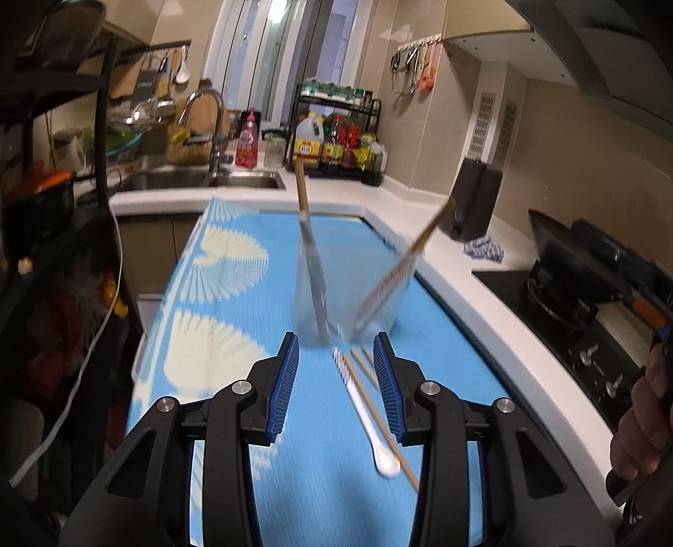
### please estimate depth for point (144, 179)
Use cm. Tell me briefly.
81.2 cm.

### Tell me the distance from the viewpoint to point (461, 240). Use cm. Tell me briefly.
About 68.4 cm from the camera.

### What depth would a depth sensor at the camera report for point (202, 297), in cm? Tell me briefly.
36.4 cm.

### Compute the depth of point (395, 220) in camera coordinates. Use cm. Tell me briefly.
73.1 cm from the camera.

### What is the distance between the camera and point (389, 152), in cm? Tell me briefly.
About 103.6 cm from the camera.

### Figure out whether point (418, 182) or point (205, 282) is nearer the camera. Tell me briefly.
That's point (205, 282).

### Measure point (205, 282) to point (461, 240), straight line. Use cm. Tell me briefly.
Estimated: 65.9 cm.

